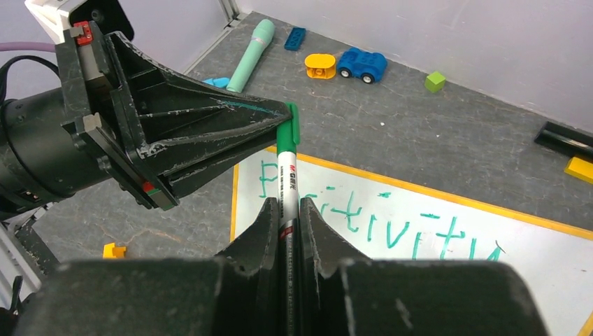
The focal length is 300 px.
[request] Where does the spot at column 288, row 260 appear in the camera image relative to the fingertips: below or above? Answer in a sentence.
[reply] In the camera image, the spot at column 288, row 260 is below the fingertips.
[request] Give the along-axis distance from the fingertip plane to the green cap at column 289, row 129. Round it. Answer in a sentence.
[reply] The gripper's remaining advance to be level with the green cap at column 289, row 129 is 0.05 m.
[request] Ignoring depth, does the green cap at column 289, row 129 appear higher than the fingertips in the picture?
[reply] Yes.
